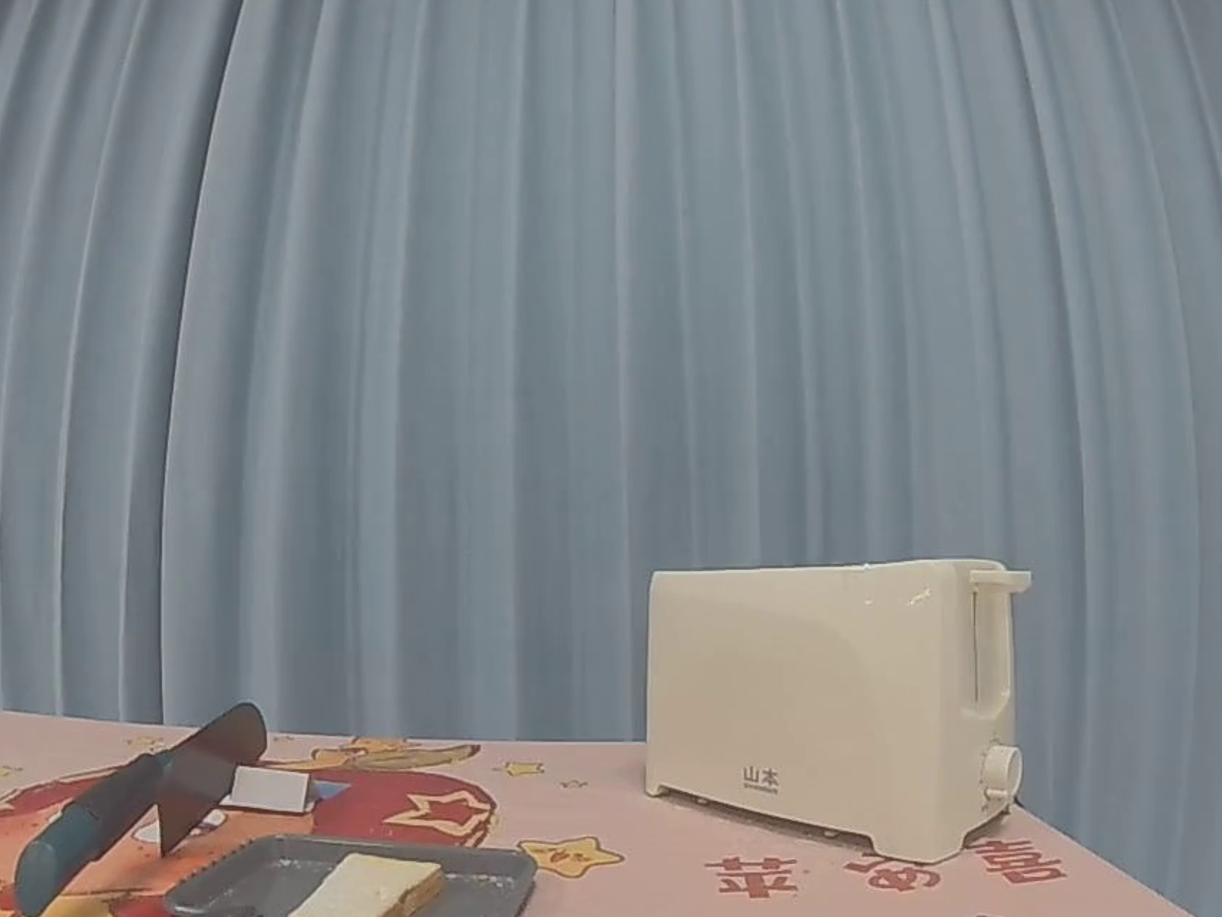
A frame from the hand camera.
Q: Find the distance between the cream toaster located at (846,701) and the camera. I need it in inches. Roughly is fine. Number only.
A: 16
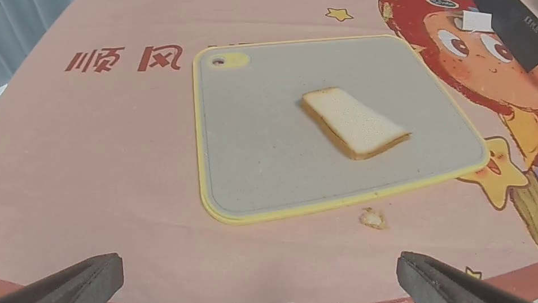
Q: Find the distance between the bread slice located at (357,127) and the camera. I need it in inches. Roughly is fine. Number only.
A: 9
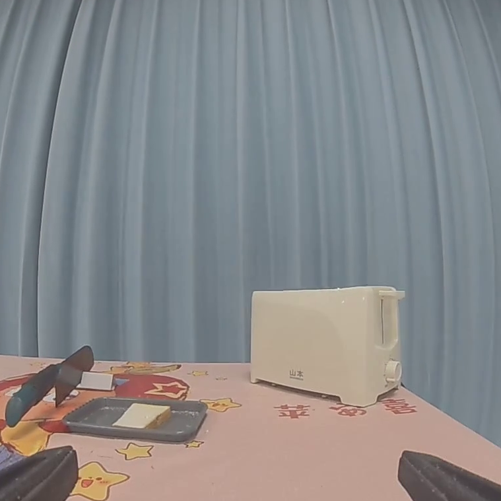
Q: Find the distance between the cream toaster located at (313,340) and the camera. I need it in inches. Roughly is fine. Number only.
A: 19
